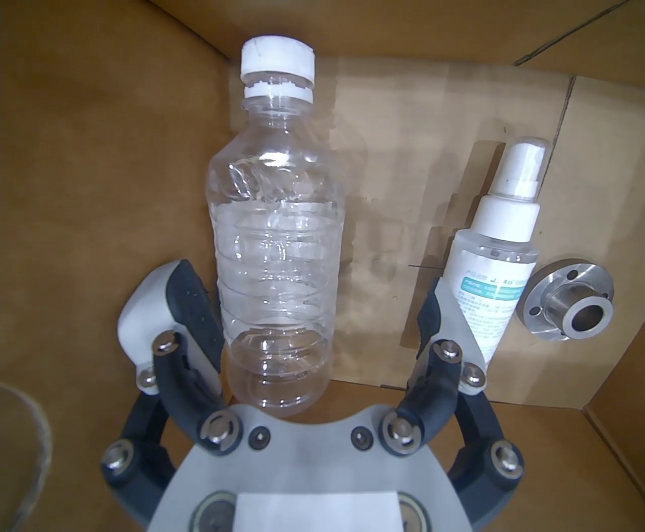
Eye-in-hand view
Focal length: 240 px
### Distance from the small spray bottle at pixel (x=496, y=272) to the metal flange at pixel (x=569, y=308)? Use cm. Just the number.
6.6

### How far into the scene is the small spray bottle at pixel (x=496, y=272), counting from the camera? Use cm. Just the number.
11.5

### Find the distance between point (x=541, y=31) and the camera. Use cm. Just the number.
7.1

